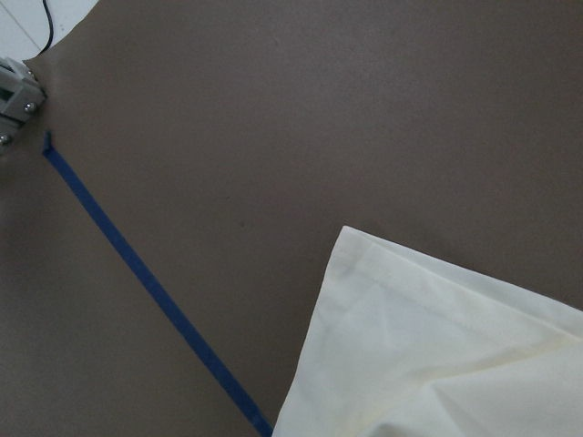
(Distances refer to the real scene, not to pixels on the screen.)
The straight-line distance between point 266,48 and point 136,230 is 15.3 centimetres.
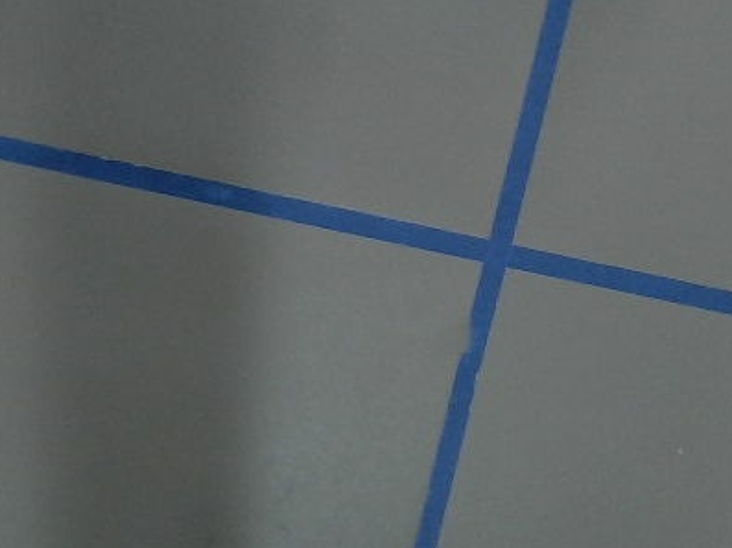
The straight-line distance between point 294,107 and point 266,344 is 10.1 centimetres.
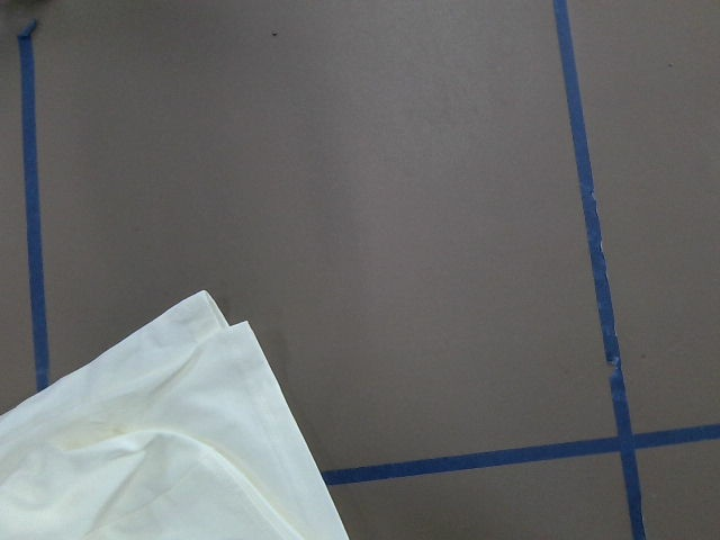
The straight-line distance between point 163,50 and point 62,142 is 10.1 centimetres.
